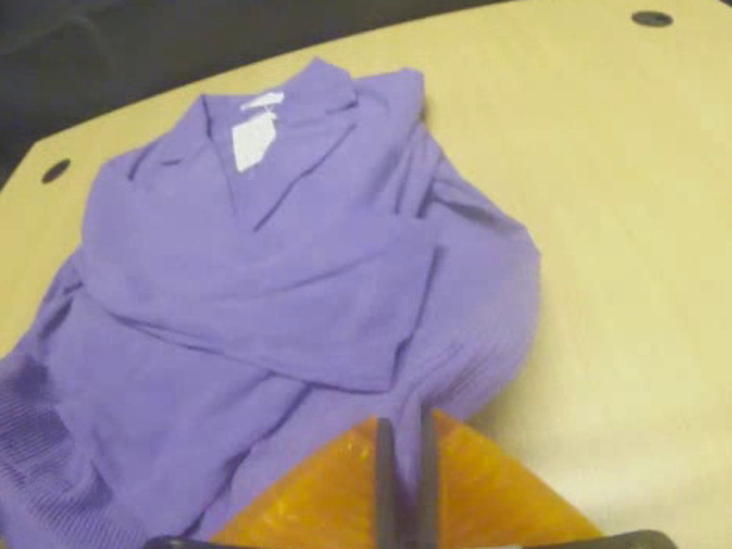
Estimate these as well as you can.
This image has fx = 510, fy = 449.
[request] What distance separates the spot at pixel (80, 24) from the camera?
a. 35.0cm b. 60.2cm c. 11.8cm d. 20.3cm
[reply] b. 60.2cm
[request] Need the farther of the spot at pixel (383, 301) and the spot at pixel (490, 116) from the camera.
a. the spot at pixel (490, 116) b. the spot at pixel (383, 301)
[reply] a. the spot at pixel (490, 116)
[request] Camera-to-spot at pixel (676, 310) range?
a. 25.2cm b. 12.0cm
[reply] a. 25.2cm
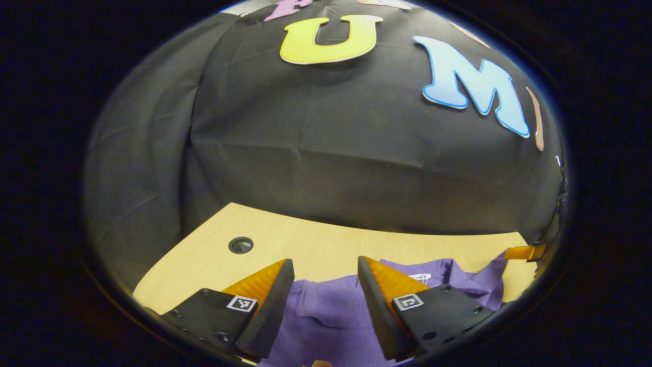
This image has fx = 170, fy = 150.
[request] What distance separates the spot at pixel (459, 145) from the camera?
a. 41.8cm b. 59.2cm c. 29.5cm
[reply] c. 29.5cm
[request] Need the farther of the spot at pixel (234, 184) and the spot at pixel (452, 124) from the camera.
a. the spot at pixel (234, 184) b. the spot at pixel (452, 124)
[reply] a. the spot at pixel (234, 184)
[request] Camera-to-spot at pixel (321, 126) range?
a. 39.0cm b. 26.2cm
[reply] a. 39.0cm
